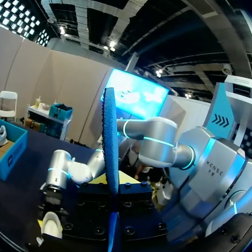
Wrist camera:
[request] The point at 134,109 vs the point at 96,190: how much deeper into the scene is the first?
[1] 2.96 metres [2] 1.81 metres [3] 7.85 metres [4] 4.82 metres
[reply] [2]
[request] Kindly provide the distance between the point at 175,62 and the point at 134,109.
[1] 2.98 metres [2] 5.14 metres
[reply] [2]
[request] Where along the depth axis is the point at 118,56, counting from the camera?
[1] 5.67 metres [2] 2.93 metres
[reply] [1]
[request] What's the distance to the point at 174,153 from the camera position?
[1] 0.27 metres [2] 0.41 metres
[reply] [2]
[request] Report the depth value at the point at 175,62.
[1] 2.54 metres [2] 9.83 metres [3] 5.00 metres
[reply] [3]
